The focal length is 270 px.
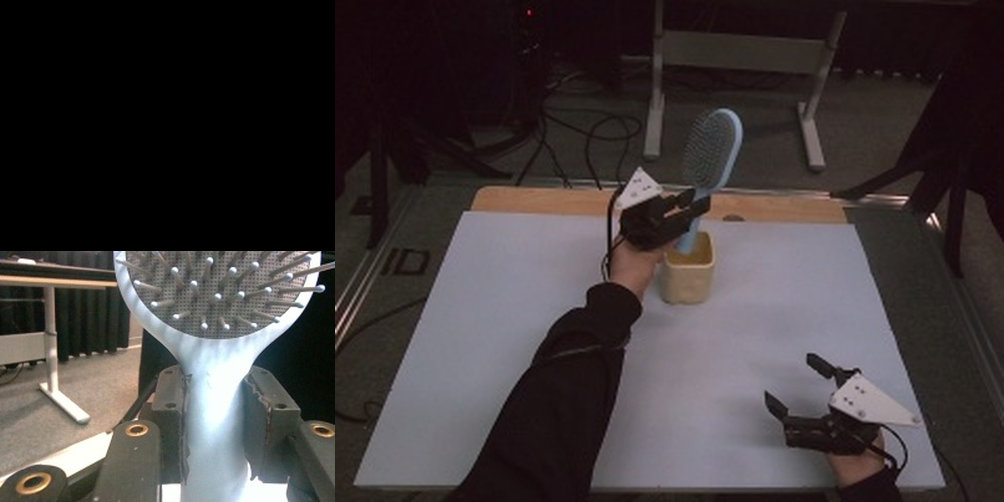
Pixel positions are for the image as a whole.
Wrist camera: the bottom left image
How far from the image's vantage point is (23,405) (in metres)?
1.615

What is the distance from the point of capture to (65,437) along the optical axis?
1398 millimetres

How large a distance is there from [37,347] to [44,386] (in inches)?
10.23

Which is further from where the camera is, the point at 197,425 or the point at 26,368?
the point at 26,368

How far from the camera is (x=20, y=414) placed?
1.537 m

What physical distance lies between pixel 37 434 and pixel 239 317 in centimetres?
151.1

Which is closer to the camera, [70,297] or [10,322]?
[10,322]

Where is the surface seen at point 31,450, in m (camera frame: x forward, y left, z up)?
(1.297, 0.627, -0.344)

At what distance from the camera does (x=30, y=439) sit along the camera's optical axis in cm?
136.6

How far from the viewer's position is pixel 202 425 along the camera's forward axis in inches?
3.54

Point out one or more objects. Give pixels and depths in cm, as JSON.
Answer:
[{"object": "brush", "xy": [217, 416], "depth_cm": 8.9}]

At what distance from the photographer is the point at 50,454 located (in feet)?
4.221

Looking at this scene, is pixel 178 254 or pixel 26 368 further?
pixel 26 368

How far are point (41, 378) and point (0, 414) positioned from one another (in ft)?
1.563

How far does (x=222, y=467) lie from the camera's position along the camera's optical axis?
0.091 m

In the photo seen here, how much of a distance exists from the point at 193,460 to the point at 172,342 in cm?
4.1

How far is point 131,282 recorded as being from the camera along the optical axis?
0.090 meters

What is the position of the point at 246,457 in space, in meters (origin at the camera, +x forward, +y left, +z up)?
(0.093, -0.028, -0.029)
